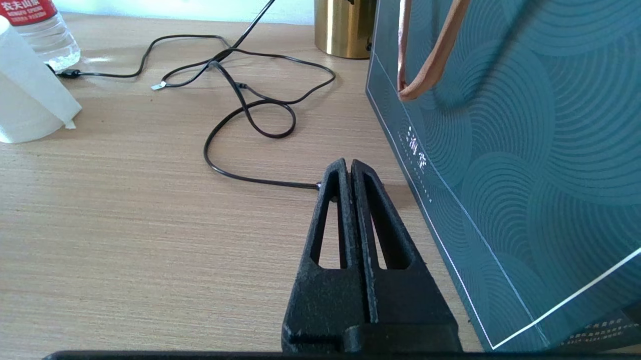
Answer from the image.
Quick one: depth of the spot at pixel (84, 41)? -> Roughly 0.511 meters.
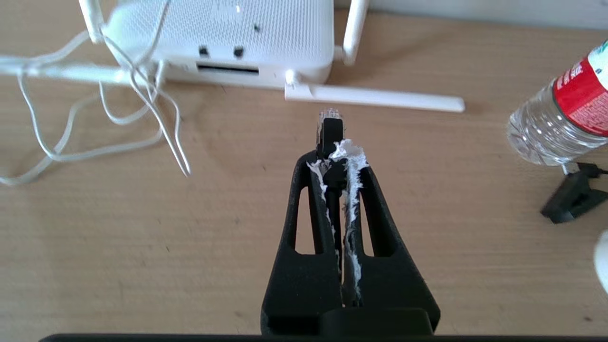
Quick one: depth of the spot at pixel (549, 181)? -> Roughly 0.282 meters.
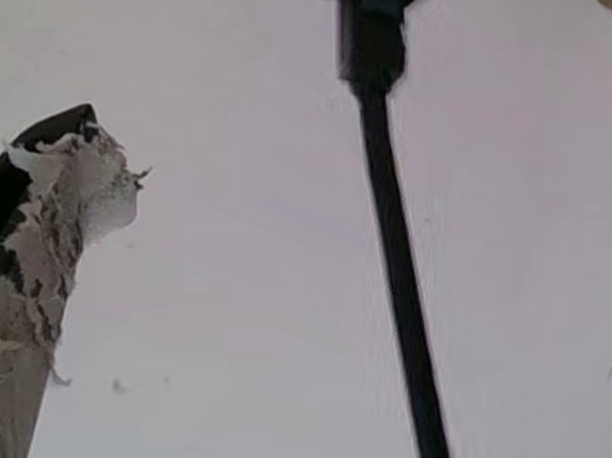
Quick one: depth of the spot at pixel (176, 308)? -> Roughly 0.511 meters.
